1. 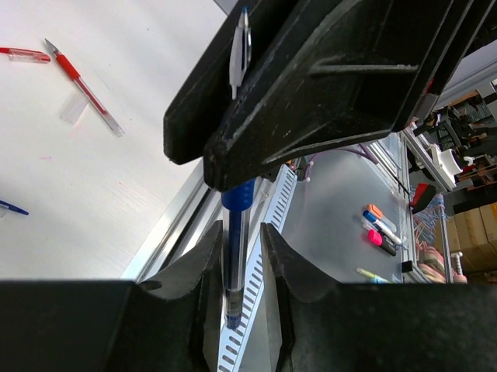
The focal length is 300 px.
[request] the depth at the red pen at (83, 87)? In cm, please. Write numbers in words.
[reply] Thirty-five centimetres
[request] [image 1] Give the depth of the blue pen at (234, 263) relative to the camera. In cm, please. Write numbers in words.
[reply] Twelve centimetres
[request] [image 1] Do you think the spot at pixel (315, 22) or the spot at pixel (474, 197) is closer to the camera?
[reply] The spot at pixel (315, 22)
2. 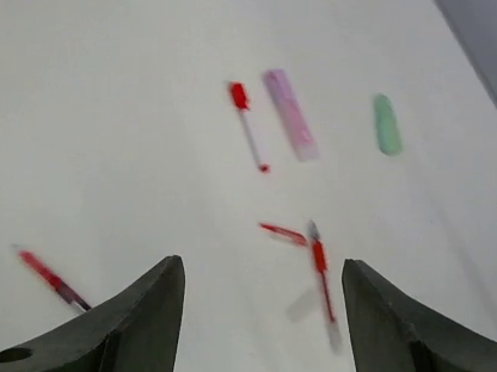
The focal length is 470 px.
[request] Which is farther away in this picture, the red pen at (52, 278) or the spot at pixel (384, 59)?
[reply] The spot at pixel (384, 59)
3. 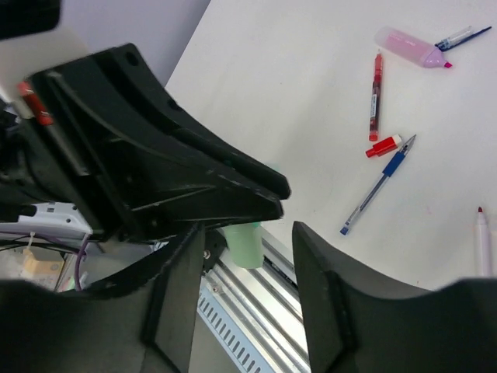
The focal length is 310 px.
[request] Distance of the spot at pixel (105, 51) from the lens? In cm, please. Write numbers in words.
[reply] Fifteen centimetres
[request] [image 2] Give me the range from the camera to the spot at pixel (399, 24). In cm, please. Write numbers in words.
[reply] Seventy centimetres
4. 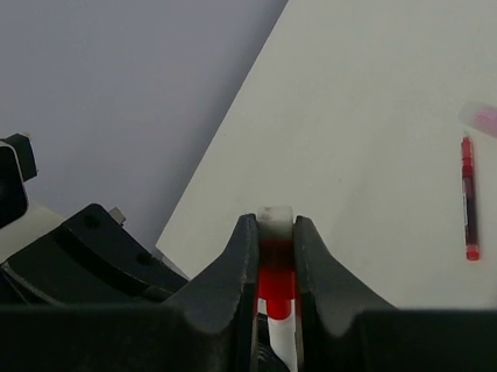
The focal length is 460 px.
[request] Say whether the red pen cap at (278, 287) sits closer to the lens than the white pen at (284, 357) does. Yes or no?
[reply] Yes
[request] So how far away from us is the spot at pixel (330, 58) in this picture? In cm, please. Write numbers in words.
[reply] Sixty-one centimetres
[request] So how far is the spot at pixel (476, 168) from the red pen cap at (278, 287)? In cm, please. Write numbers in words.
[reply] Thirty-one centimetres
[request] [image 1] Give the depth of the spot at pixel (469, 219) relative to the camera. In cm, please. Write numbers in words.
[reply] Three hundred forty-three centimetres
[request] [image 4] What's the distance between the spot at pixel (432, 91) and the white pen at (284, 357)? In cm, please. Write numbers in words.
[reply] Thirty-seven centimetres
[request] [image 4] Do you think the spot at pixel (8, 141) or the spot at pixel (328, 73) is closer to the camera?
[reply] The spot at pixel (8, 141)
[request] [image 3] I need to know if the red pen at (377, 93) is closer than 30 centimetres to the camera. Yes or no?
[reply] No
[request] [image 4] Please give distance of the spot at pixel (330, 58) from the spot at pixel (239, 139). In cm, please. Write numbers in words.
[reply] Eighteen centimetres
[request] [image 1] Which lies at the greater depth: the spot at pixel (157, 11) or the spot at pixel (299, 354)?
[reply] The spot at pixel (157, 11)
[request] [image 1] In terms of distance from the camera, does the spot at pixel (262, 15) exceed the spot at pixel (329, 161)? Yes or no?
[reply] No
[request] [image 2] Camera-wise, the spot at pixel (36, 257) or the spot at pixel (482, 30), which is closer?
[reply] The spot at pixel (36, 257)
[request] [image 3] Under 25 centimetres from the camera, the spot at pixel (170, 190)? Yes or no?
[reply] Yes
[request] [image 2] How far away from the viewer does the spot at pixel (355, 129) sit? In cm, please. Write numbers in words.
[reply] Fifty-seven centimetres
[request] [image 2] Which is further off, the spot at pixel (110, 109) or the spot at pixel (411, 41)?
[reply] The spot at pixel (411, 41)
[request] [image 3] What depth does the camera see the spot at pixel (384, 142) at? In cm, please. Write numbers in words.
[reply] Thirty-five centimetres
